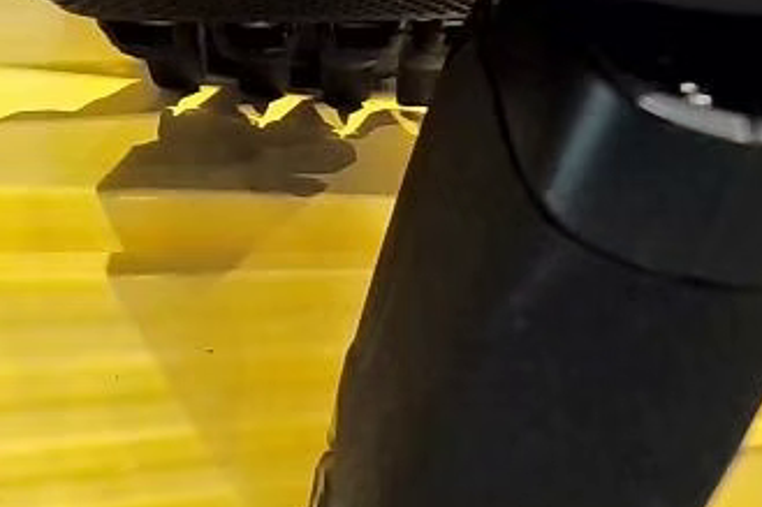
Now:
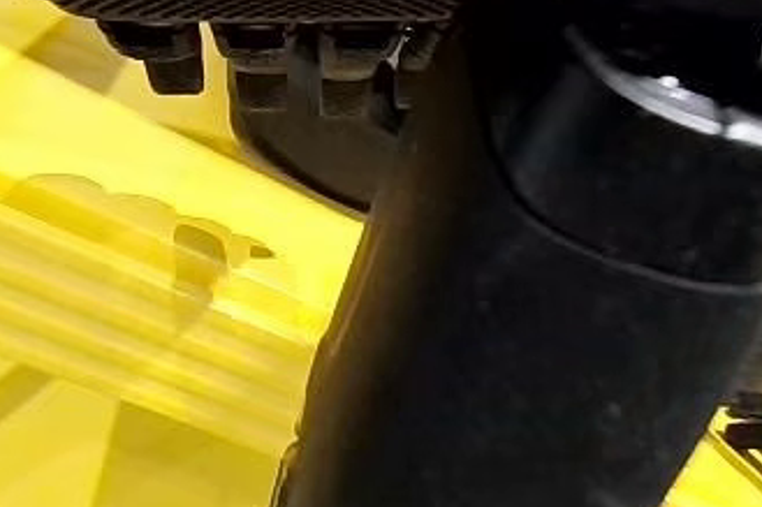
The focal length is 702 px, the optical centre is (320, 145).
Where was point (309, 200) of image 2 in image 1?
hidden
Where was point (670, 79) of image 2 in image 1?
moved
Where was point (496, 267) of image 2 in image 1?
on the gripper
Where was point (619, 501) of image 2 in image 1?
on the gripper
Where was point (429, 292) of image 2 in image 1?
on the gripper
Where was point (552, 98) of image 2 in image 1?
on the gripper
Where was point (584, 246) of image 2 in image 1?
on the gripper
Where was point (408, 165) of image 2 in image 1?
on the gripper
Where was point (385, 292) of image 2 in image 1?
on the gripper
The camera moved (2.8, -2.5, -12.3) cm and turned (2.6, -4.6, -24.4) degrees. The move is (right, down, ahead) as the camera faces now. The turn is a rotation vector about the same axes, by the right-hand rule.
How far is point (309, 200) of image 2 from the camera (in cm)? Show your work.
Match in image 1: hidden, so can't triangulate
Depth ≈ 30.4 cm
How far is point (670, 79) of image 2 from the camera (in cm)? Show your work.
Match in image 1: it moved, so can't triangulate
Depth ≈ 5.7 cm
